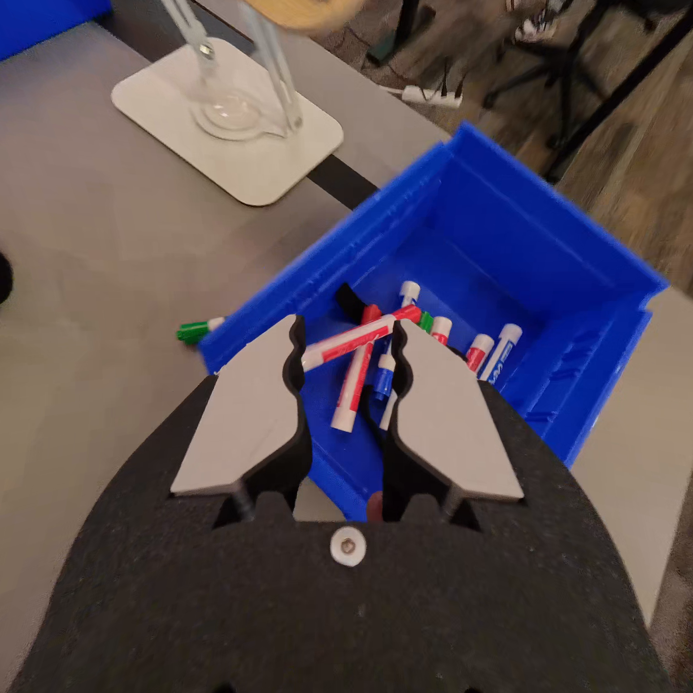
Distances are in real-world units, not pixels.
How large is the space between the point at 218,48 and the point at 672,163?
233.2cm

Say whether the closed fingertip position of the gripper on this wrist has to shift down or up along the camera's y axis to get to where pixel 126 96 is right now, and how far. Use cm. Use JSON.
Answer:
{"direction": "up", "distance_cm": 27.0}

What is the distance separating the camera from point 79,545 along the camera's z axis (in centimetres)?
5.2

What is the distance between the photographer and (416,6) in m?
1.40

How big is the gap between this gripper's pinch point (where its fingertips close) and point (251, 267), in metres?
0.19

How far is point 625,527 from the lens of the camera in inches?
10.85

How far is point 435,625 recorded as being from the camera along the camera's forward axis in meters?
0.04

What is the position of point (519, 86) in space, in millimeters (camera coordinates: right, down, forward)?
(925, -1386, 1550)

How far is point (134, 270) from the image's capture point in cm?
27.9

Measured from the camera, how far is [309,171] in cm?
33.4

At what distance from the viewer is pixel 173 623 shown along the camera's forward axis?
4.1cm

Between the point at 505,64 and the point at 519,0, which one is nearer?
the point at 505,64

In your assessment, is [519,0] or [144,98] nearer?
[144,98]

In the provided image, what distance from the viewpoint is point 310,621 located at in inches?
1.62

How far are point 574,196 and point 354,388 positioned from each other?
1756mm

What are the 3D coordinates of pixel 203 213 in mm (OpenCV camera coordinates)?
(-150, -140, 305)

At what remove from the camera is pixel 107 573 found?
48 mm

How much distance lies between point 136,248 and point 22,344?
123mm

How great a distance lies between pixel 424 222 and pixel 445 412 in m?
0.31

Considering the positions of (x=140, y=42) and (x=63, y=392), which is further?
(x=140, y=42)

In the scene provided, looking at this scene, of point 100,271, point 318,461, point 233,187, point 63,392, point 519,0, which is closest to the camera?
point 318,461

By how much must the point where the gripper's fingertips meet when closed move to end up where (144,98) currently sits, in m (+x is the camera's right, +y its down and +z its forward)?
(-0.229, -0.270, 0.186)

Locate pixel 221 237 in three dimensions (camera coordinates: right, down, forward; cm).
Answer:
(-12.9, -11.2, 30.0)

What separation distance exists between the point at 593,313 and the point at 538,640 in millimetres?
315

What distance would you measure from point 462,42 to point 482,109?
1.584ft

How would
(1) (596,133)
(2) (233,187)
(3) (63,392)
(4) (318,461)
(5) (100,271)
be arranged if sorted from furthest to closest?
(1) (596,133) > (2) (233,187) > (5) (100,271) > (3) (63,392) > (4) (318,461)

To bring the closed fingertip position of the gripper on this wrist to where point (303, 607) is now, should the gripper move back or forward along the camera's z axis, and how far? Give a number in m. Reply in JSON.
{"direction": "back", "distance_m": 0.100}
